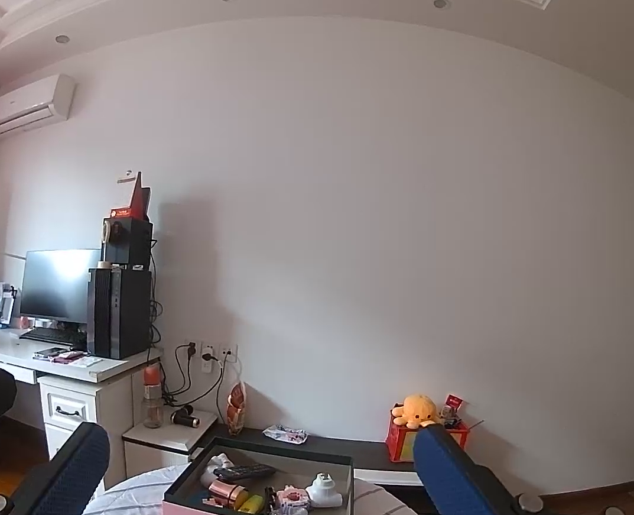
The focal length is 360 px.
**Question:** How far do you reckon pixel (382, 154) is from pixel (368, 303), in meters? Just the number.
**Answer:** 0.70

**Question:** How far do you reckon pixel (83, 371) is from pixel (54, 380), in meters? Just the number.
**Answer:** 0.16

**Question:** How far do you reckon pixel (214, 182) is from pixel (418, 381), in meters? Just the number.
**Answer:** 1.31

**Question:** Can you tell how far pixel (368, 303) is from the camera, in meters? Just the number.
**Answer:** 1.59

